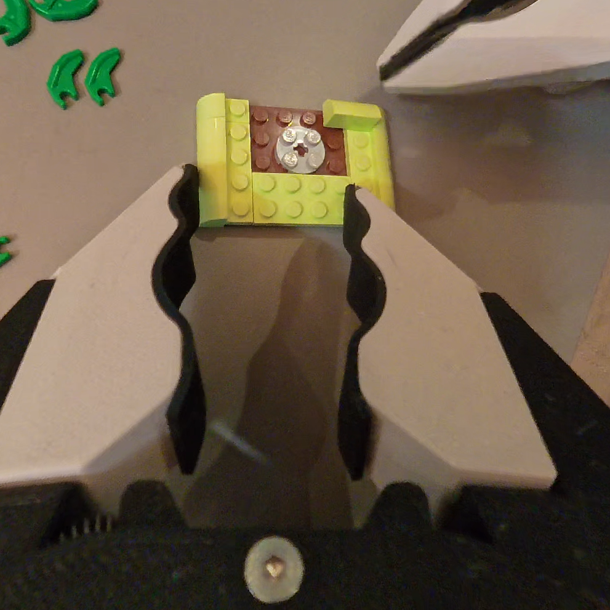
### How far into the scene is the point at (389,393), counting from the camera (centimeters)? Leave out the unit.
7.7

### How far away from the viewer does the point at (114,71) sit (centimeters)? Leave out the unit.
14.2

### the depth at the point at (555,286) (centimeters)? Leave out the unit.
18.1

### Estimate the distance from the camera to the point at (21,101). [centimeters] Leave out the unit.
13.4

